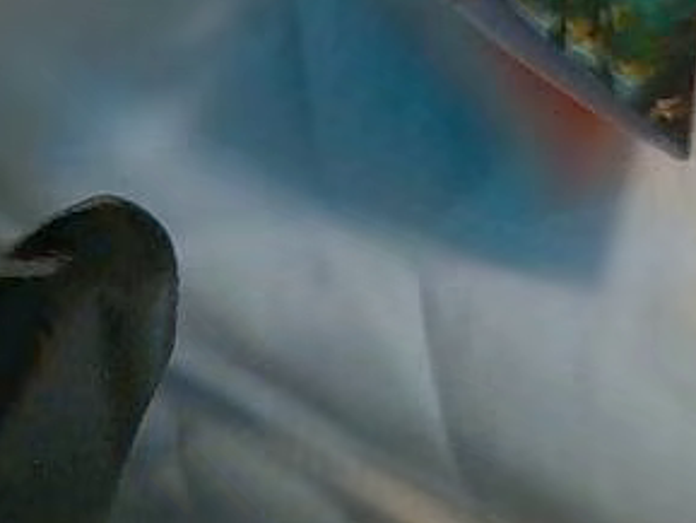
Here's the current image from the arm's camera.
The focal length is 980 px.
point (677, 444) distance from point (559, 504) (millimetres)	40
measured depth of point (297, 449) (millimetres)	325
distance camera to point (677, 444) (millimetres)	279
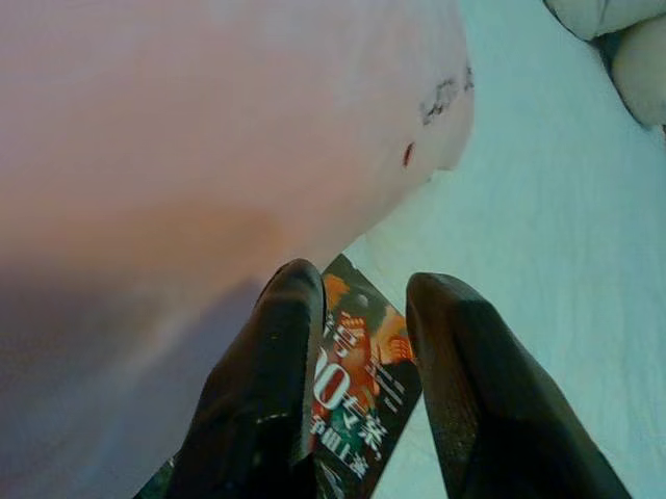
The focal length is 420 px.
the dark green packet at pixel (353, 400) distance from point (354, 476) (millimetres)	37
measured depth of the dark green packet at pixel (353, 400) (millimetres)	235
distance camera to point (354, 476) (millimetres)	220
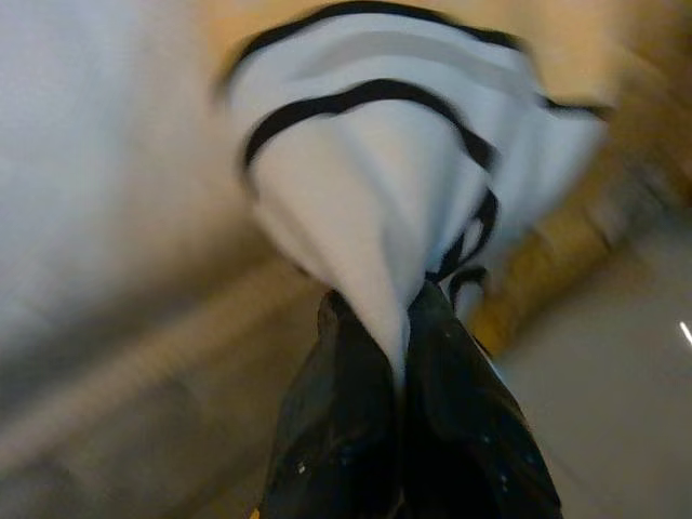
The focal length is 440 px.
point (104, 269) distance from point (147, 145) (millimetres)	52
measured depth of point (143, 197) (millimetres)	174
distance camera to point (156, 283) (millimetres)	182
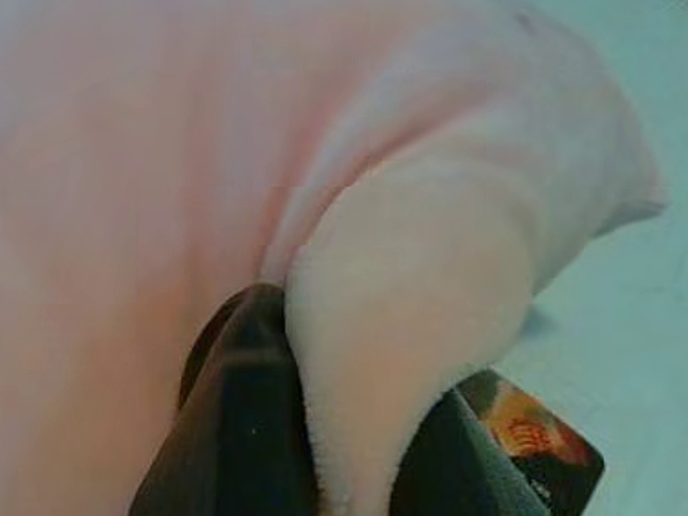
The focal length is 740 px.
point (17, 158) distance from point (491, 193) (millimetres)	73
measured depth of the pillow at pixel (408, 293) (millimetres)	71
distance camera to point (491, 193) (millimetres)	99
